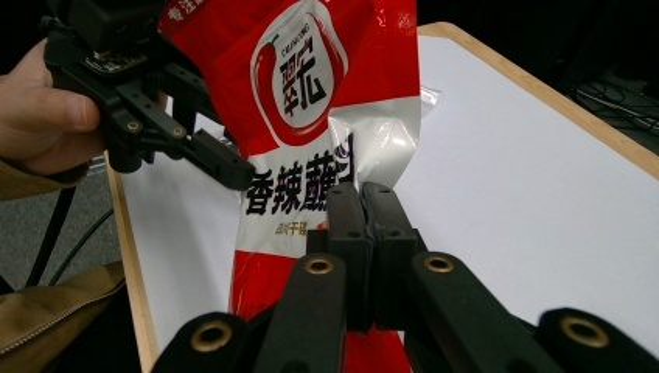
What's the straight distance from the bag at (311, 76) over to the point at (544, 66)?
Just about 1637 millimetres.
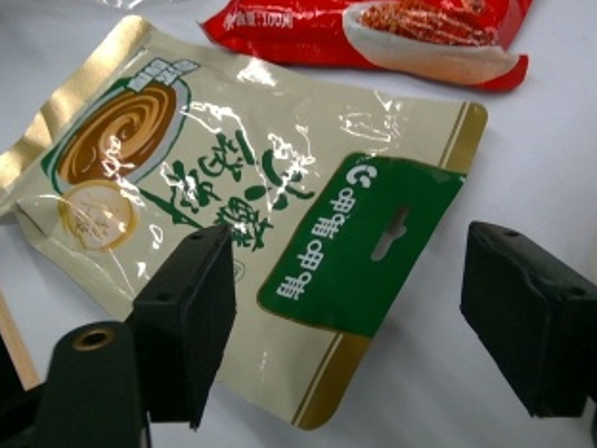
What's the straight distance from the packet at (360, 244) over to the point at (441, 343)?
Just about 40 millimetres.
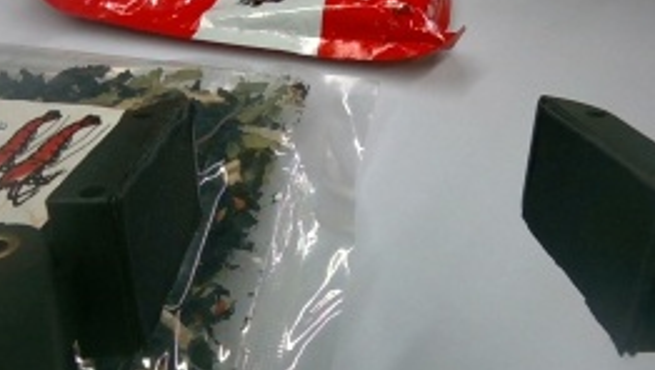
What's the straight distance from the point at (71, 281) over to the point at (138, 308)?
Just about 10 millimetres.
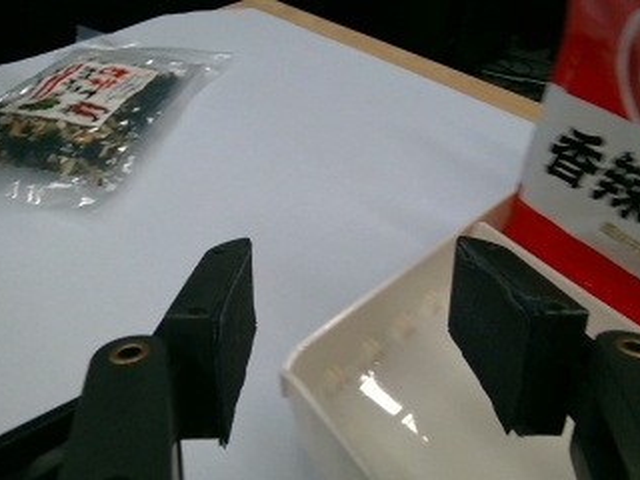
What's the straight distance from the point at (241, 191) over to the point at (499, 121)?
Just about 255 millimetres.
